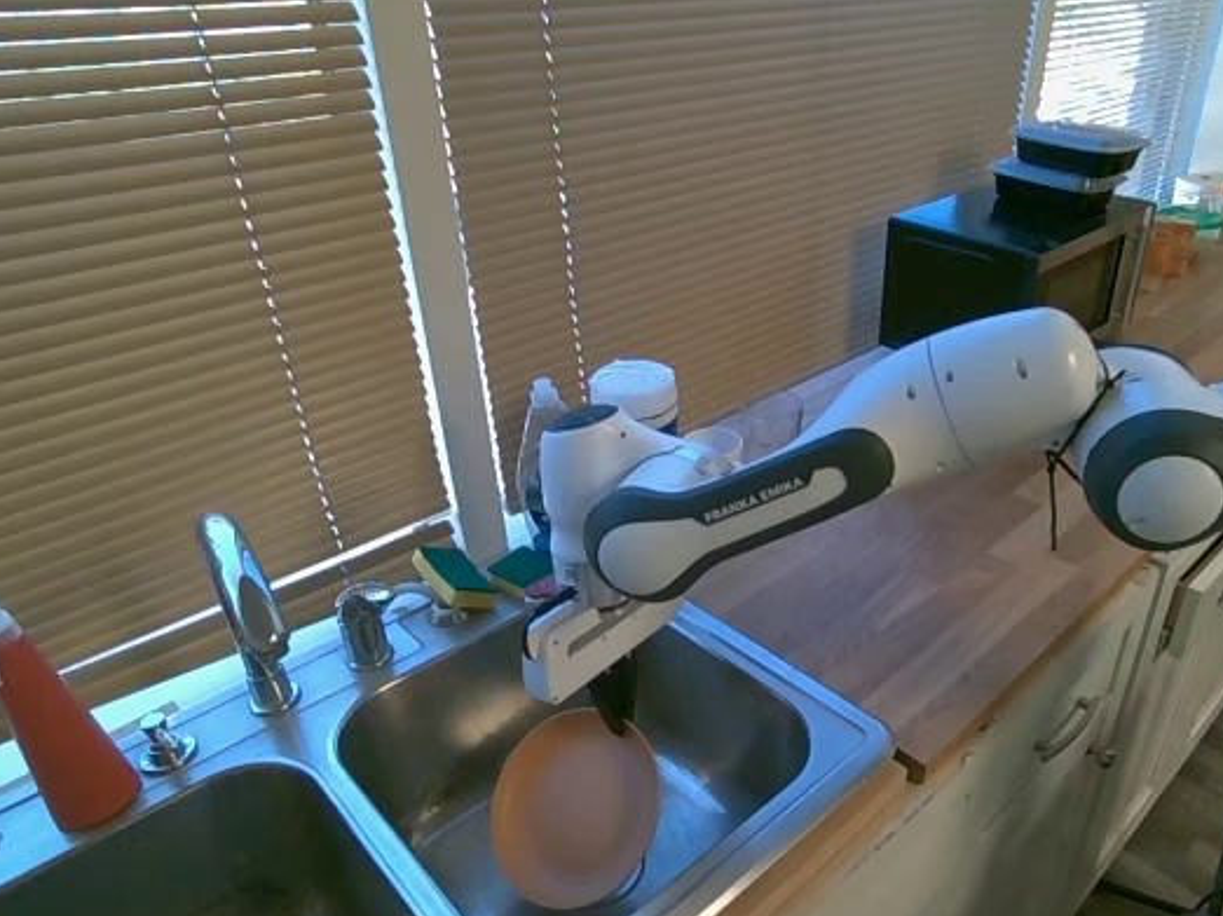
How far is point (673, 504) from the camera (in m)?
0.740
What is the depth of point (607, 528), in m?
0.752
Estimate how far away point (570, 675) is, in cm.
88.1
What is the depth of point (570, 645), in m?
0.877
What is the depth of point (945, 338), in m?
0.732
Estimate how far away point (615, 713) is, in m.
0.960
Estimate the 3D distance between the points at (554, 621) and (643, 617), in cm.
11.8
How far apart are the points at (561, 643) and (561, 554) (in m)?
0.081
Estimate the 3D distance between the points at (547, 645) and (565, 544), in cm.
9.2
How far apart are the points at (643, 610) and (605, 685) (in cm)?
8.3
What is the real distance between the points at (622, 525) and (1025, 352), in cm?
33.3
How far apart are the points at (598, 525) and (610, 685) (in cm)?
24.9
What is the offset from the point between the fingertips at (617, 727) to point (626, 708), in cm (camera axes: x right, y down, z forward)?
1.1, -2.3, -1.3
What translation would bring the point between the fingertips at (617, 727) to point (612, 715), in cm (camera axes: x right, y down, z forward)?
-0.2, -1.8, -2.3
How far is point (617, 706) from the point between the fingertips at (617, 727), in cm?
3.9
